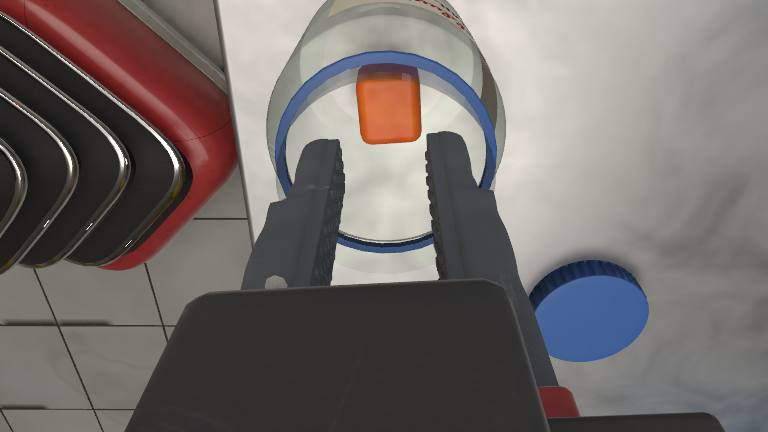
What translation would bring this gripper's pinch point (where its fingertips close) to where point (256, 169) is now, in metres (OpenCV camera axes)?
(-0.067, -0.007, 0.114)

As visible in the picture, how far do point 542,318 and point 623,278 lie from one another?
50 millimetres

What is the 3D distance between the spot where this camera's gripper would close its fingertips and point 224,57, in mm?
126

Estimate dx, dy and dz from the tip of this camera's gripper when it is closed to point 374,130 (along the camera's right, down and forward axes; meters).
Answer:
(-0.004, -0.020, 0.070)

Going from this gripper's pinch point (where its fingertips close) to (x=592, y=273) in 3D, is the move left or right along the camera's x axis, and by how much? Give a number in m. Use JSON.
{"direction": "right", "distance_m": 0.116}

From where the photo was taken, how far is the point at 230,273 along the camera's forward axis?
138.6cm

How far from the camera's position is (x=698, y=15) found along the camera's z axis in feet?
0.788

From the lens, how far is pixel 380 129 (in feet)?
0.779

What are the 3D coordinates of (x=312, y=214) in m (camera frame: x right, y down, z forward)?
(-0.017, 0.000, 0.126)

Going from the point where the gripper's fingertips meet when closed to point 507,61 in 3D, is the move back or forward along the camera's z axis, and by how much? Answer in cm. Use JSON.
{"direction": "forward", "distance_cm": 8.4}

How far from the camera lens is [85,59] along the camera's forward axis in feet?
2.830

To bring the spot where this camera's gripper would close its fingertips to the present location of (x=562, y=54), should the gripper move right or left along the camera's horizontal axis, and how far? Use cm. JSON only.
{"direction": "right", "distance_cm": 8.2}

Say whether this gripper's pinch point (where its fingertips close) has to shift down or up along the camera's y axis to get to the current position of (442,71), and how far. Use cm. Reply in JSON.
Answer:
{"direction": "up", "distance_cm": 2.3}

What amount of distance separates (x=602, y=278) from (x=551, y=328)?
0.143ft

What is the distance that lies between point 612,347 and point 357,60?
0.260m

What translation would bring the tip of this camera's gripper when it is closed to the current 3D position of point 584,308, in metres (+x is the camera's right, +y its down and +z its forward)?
(0.115, 0.071, 0.142)

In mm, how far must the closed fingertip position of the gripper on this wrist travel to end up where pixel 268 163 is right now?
128

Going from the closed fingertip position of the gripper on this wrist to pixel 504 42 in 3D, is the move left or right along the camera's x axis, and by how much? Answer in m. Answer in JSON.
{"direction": "right", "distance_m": 0.055}

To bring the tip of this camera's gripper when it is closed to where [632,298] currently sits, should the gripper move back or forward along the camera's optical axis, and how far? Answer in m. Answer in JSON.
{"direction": "forward", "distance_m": 0.138}

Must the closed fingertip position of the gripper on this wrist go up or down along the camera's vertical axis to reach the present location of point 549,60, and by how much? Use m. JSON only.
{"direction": "up", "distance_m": 0.055}
